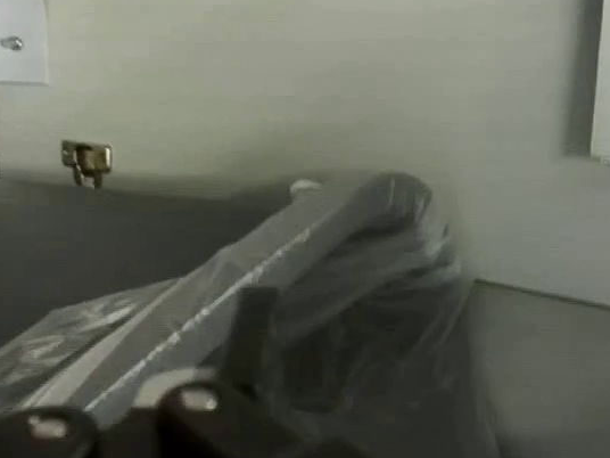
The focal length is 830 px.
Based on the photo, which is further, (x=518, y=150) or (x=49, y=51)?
(x=49, y=51)

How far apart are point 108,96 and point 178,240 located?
241 millimetres

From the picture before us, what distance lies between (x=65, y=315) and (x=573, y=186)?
0.22 metres

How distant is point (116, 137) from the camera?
0.58m

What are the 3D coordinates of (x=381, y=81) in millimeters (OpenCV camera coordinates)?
(39, -74, 416)

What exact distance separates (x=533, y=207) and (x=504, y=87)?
0.183ft

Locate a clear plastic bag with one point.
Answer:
(215, 300)

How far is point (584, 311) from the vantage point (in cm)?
37.3

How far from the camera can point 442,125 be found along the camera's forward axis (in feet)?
1.30

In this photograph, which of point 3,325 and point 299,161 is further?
point 299,161

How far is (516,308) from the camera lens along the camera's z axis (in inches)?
15.62

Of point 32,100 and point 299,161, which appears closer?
point 299,161

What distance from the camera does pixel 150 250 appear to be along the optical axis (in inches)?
14.73

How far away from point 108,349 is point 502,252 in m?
0.20

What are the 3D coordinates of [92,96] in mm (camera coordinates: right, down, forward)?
(-148, -93, 594)

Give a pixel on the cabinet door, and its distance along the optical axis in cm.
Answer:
(318, 27), 44.0 cm

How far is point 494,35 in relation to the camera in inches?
14.60

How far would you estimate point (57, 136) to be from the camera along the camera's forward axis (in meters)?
0.63

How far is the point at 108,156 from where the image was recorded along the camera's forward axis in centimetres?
58.8
